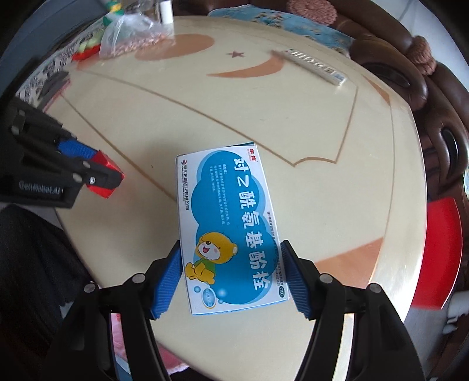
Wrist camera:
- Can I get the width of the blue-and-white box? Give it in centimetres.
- Something like 5.9 centimetres.
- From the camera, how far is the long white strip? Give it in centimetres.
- 26.1 centimetres, roughly.
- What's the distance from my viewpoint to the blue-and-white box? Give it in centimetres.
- 10.5 centimetres or so.
